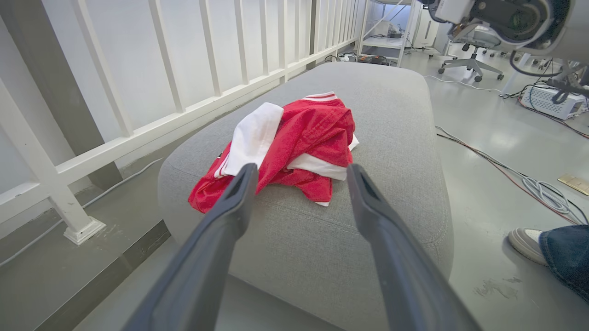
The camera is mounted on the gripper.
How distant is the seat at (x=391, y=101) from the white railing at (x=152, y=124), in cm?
Approximately 72.8 cm
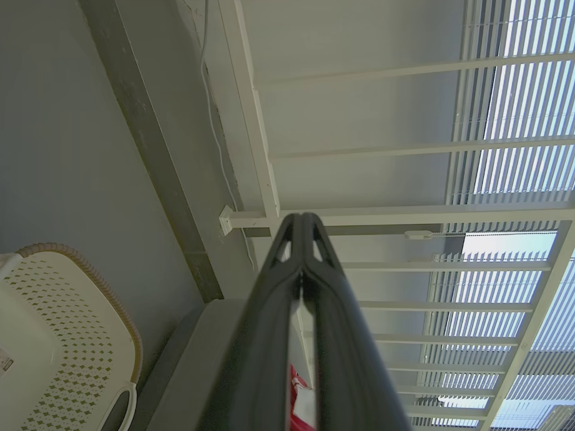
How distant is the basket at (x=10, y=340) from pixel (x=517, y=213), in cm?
Approximately 109.7 cm
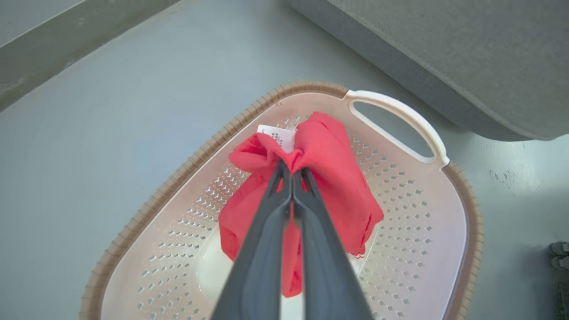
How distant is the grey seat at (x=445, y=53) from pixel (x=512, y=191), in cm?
Approximately 30.5 cm
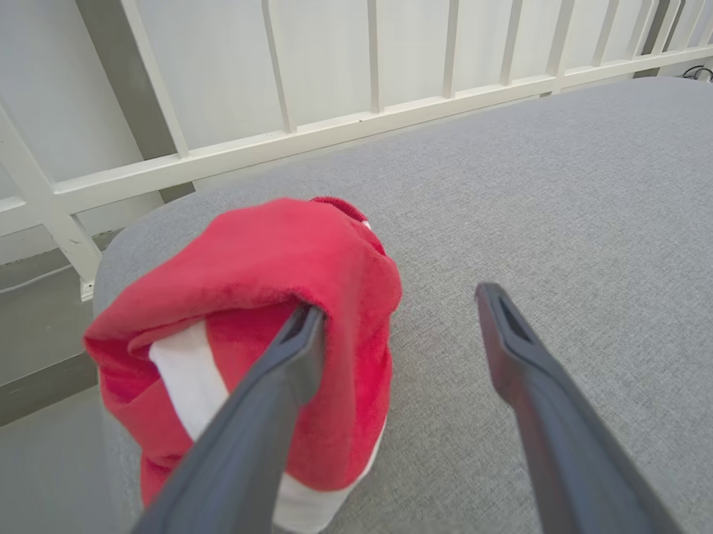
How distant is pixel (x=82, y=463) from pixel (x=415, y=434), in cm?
Approximately 54.4 cm
